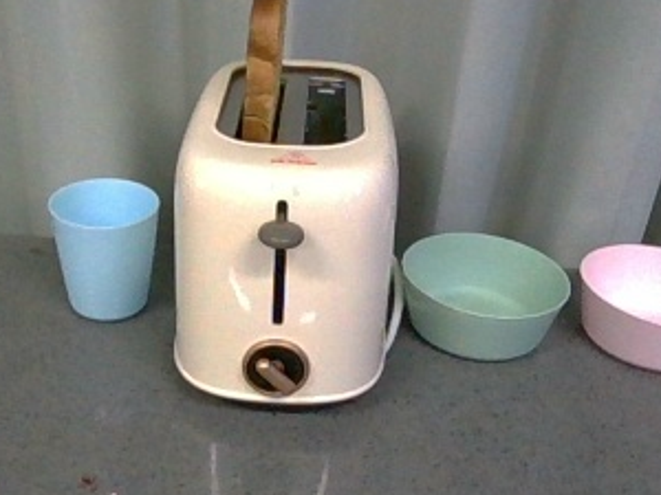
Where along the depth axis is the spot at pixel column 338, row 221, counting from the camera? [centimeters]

48.0cm

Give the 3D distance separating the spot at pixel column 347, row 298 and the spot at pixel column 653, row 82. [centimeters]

30.4cm

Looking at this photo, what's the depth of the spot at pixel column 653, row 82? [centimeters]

65.8cm

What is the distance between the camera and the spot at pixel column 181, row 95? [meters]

0.712m

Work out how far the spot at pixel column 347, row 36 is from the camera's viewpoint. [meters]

0.690m

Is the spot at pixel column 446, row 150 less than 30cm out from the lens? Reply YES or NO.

NO

